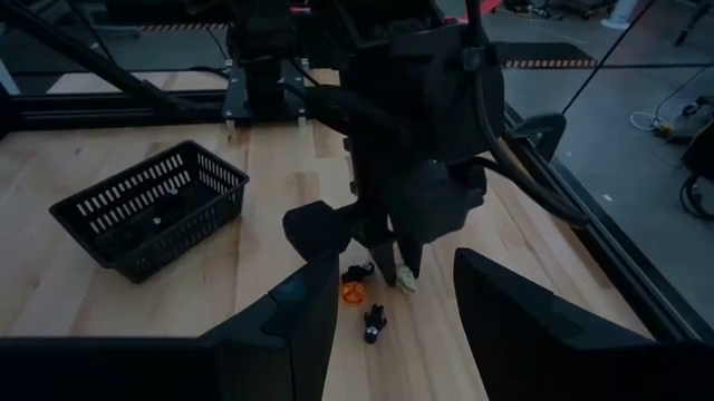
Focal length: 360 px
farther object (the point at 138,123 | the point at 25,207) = The point at 138,123.
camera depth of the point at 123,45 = 2671 mm.
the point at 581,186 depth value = 1871 mm.
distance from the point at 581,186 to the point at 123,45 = 3197 mm.
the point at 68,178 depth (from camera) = 451 mm.
